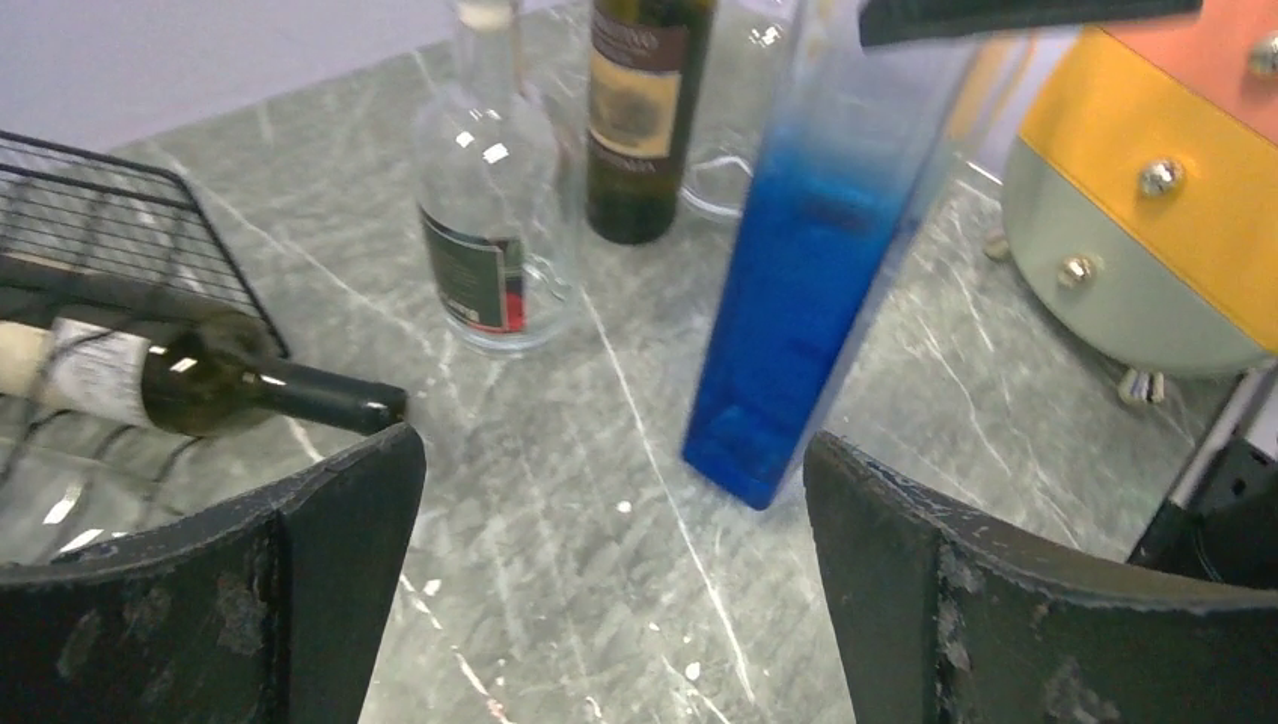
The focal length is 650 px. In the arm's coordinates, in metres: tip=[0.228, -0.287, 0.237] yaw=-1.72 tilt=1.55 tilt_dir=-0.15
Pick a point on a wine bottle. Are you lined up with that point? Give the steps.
Wine bottle: at (125, 350)
Spot straight below the gripper: (572, 673)
Error right in the picture ≈ -0.227 m
Error up in the picture ≈ 0.117 m
Picture right, in the arm's axes = (cos(yaw), sin(yaw)) = (cos(-1.72), sin(-1.72)) = (-0.149, -0.989)
Picture up, in the arm's axes = (-sin(yaw), cos(yaw)) = (0.989, -0.149)
Move = error right * picture right + error up * picture up = -0.227 * (-0.149, -0.989) + 0.117 * (0.989, -0.149) = (0.150, 0.207) m
Target = tip + move = (0.228, -0.287) + (0.150, 0.207) = (0.378, -0.080) m
Distance to move = sqrt(0.150^2 + 0.207^2) = 0.256 m
Lined up (within 0.02 m)? 0.256 >= 0.02, so no
